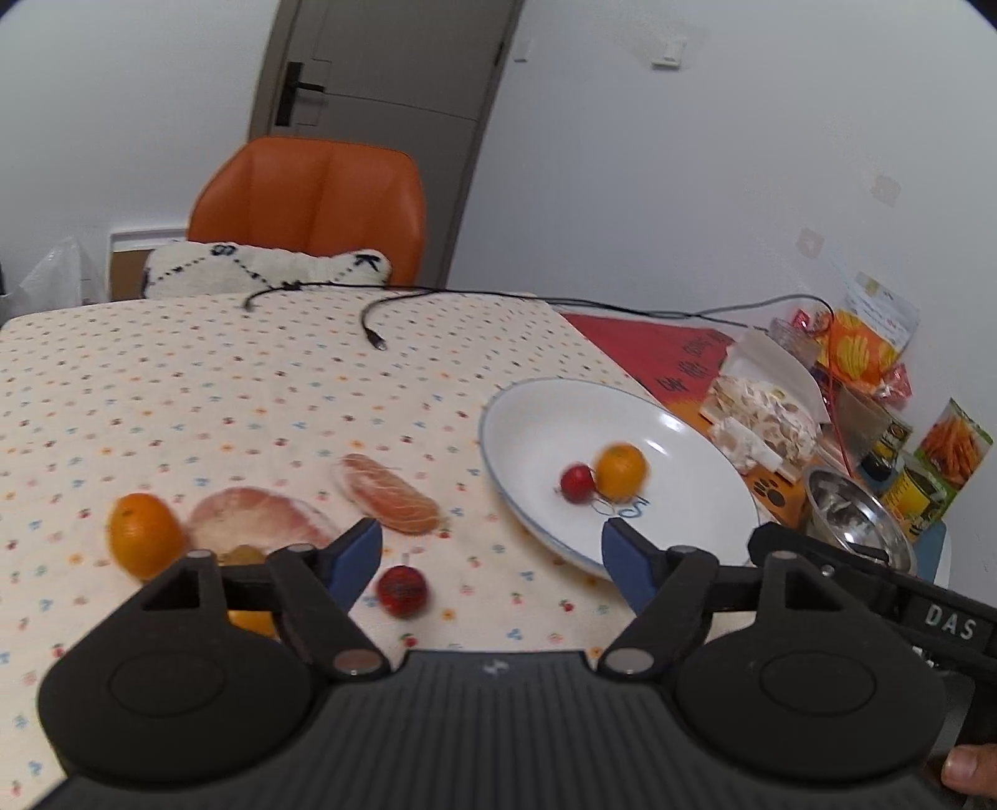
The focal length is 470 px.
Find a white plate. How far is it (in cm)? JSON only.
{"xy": [538, 425], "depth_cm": 34.1}
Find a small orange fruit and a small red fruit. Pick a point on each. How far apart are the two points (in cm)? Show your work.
Small orange fruit: pixel (621, 468), depth ≈ 29.1 cm
Small red fruit: pixel (576, 479), depth ≈ 29.6 cm
Difference across the image ≈ 3.0 cm
Depth difference = 29.6 - 29.1 = 0.5 cm
Straight-line distance = sqrt(difference across the image^2 + depth difference^2) = sqrt(3.0^2 + 0.5^2) = 3.0 cm
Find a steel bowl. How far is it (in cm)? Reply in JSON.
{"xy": [842, 516], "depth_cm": 34.6}
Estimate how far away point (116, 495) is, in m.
0.20
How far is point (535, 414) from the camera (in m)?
0.34
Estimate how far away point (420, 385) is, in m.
0.38
